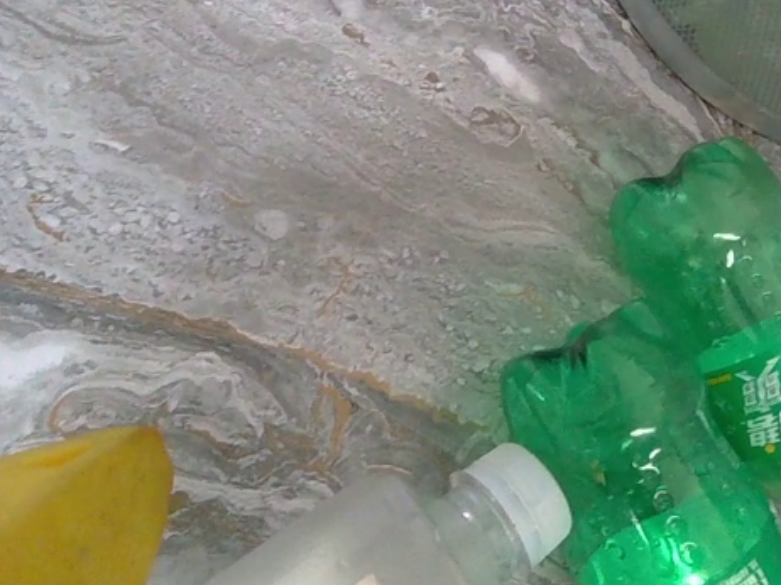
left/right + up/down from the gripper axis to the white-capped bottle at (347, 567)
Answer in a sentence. The gripper should go 1.2 inches left and 2.1 inches down.
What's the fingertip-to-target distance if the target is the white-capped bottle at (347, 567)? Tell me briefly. Approximately 2.6 inches.
